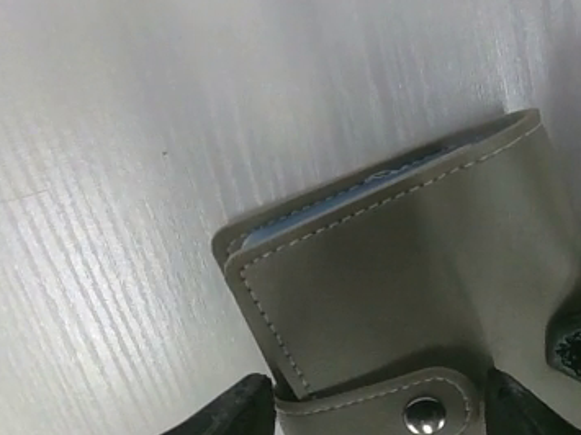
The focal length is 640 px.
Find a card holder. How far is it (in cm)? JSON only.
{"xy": [414, 275], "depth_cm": 14.0}
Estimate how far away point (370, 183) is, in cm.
14.3
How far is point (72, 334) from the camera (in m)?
0.161
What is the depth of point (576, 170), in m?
0.150
